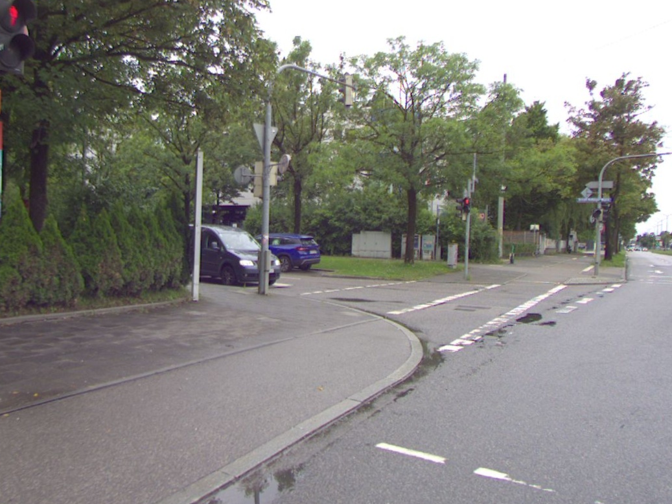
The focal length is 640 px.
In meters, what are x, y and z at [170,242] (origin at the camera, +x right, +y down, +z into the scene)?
(-2.98, -0.16, 11.29)

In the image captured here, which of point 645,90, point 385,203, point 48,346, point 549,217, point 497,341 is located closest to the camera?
point 48,346

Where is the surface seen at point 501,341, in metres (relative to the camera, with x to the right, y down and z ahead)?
(2.39, 1.28, 10.12)

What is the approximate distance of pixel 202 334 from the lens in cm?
834

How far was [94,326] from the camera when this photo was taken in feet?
26.6

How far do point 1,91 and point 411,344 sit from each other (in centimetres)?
633

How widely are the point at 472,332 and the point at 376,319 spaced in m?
1.74

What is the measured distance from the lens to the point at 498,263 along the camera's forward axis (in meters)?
37.5

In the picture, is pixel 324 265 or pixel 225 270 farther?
pixel 324 265

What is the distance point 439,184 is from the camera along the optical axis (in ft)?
98.9

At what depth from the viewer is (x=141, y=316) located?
9.27 metres

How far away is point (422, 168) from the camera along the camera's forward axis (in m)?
31.6

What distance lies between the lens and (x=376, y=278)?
962 inches

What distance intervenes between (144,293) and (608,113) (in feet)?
157

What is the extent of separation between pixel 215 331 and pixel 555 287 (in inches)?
648

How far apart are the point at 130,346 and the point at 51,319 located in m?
2.01

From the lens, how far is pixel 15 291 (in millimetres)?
7934

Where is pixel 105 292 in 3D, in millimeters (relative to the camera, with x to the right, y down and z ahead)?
(-3709, 639, 9943)

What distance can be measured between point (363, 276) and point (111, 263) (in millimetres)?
16613

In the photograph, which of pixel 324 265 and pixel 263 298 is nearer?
pixel 263 298

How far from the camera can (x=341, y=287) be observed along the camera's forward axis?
1936cm

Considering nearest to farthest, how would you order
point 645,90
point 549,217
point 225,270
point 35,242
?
1. point 35,242
2. point 225,270
3. point 645,90
4. point 549,217

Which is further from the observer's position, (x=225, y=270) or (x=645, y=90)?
(x=645, y=90)
